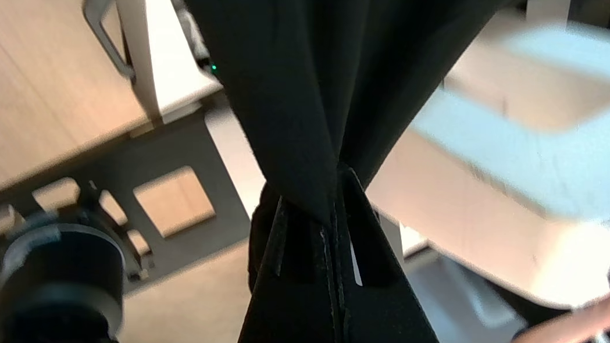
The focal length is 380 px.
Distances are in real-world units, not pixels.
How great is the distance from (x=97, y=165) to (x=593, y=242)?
1.048ft

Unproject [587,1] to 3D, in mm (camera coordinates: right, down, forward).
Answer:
(307, -185, 429)

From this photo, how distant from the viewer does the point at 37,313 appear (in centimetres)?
24.0

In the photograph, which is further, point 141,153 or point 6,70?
point 6,70

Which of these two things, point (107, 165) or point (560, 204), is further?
point (107, 165)

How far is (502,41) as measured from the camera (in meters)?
0.272

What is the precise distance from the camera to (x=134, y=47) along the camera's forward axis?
0.640 m

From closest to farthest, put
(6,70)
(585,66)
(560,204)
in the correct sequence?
(560,204) → (585,66) → (6,70)

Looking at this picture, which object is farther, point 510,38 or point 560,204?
point 510,38

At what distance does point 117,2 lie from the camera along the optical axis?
0.586 metres

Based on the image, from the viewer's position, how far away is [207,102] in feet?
1.003

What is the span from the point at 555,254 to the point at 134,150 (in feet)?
0.934

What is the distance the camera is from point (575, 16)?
0.434 m

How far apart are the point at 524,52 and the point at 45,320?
0.366 metres

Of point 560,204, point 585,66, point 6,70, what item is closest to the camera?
point 560,204

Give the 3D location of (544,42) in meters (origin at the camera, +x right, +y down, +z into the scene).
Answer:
(0.158, -0.085, 0.258)

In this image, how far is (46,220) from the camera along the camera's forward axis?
28.3 centimetres

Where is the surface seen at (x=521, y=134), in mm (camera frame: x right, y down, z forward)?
(107, -18, 193)

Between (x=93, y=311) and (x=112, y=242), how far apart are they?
66mm

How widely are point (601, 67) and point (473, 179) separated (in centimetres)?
11.3

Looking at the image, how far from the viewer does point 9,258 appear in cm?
26.9

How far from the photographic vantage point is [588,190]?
6.44 inches

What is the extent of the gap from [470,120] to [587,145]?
0.172ft
